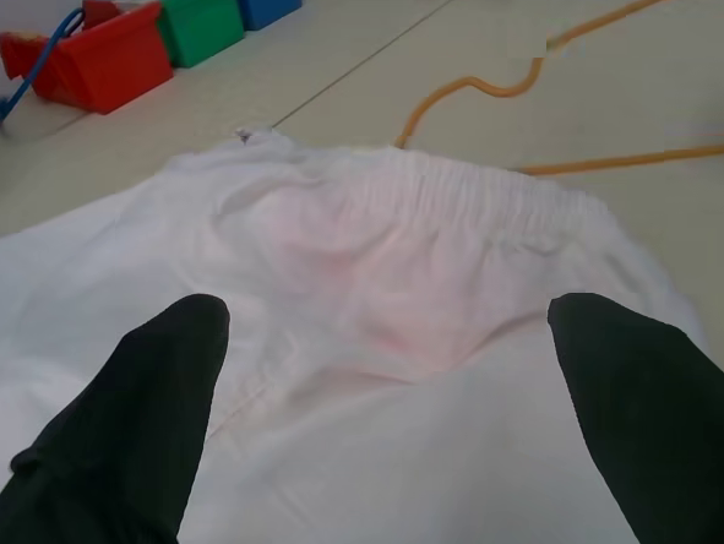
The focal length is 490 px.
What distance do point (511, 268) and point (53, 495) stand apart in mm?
199

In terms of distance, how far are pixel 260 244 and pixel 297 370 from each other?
0.09 metres

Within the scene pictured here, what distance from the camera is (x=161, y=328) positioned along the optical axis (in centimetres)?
8.0

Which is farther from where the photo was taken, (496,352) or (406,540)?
(496,352)

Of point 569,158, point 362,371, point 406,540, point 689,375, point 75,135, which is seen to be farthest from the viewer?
point 75,135

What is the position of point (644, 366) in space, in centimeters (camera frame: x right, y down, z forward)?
(4.1, 1.4, 7.1)

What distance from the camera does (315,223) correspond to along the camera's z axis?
0.26 meters

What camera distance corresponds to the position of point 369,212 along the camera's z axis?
0.27 meters

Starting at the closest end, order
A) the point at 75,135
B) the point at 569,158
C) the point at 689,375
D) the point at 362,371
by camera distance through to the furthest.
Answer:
1. the point at 689,375
2. the point at 362,371
3. the point at 569,158
4. the point at 75,135

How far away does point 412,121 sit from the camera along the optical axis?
36.3cm

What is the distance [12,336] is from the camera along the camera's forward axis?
225 millimetres

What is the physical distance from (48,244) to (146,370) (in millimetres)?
273

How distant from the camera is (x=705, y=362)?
7.0 cm

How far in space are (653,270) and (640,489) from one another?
0.17 meters

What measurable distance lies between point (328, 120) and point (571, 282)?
9.83 inches

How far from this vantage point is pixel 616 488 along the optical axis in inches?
3.18

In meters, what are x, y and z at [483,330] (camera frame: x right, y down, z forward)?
(0.049, 0.024, 0.197)

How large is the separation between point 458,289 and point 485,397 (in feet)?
0.19

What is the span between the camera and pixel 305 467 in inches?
6.21

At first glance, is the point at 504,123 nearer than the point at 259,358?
No

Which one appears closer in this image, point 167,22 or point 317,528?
point 317,528

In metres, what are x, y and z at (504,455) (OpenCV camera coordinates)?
(0.045, 0.059, 0.154)

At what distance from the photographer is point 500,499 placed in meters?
0.14
